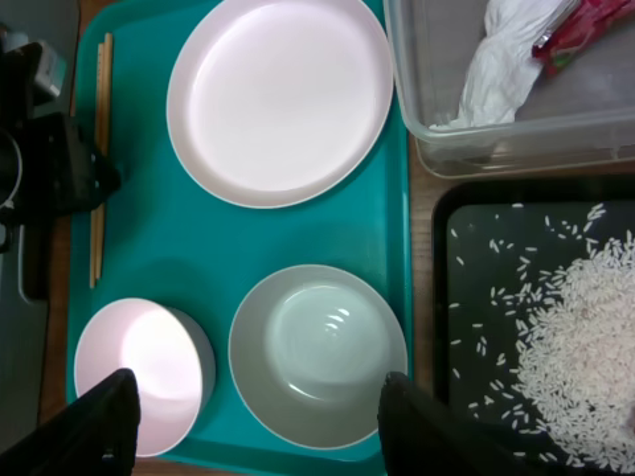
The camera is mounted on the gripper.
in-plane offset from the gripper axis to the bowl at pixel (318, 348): right by 45 mm; down by 138 mm
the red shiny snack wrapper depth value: 252 mm
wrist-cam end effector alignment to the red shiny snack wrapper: right by 193 mm; up by 81 mm
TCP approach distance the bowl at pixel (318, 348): 186 mm
